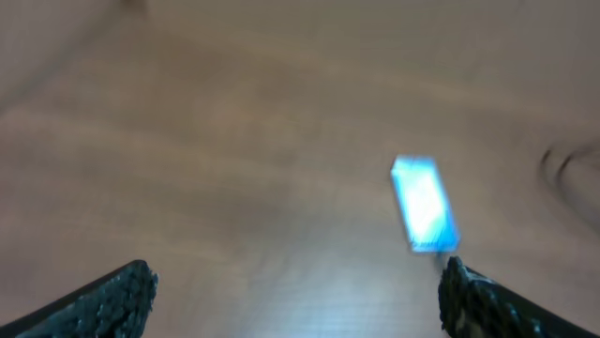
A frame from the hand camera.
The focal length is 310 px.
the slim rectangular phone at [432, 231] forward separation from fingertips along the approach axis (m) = 0.316
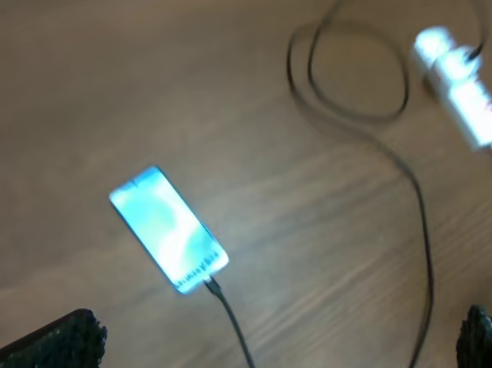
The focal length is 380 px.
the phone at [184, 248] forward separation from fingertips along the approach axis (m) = 0.333
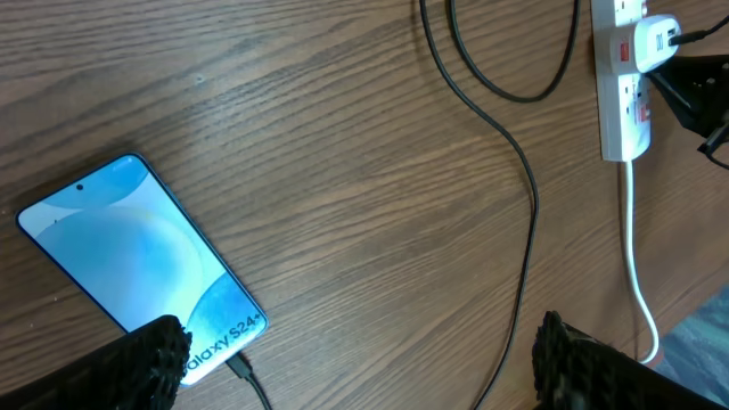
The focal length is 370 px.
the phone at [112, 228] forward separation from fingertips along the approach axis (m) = 0.126
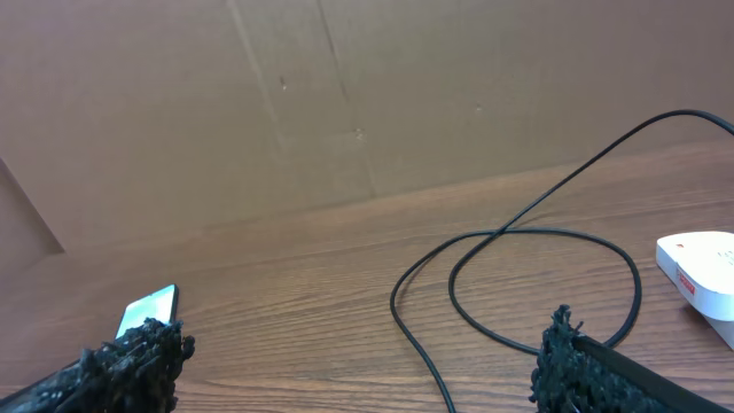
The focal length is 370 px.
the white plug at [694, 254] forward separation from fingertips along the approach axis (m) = 0.182
